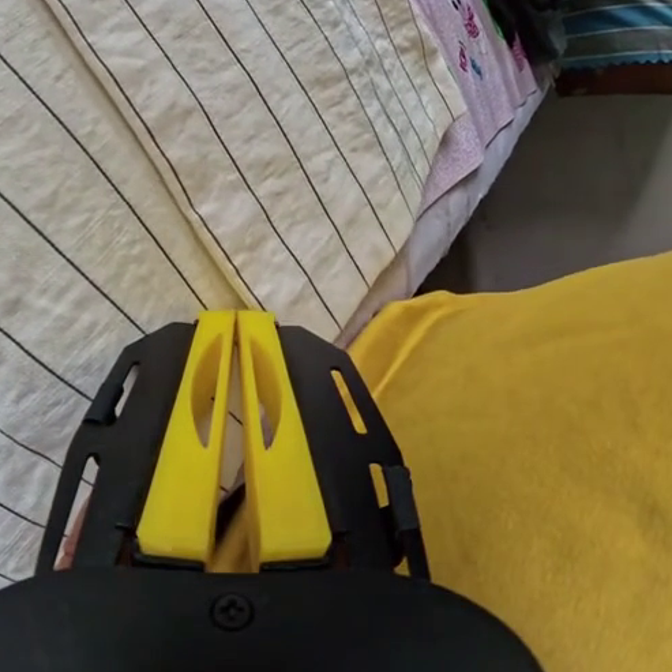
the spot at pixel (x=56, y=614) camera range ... 3.7 cm
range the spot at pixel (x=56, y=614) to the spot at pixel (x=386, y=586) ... 5.1 cm
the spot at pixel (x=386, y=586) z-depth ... 5.5 cm
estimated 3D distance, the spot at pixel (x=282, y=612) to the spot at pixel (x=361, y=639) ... 1.3 cm
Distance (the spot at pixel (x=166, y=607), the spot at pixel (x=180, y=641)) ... 0.6 cm
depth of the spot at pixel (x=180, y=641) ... 4.1 cm
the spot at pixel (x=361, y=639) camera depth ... 4.8 cm
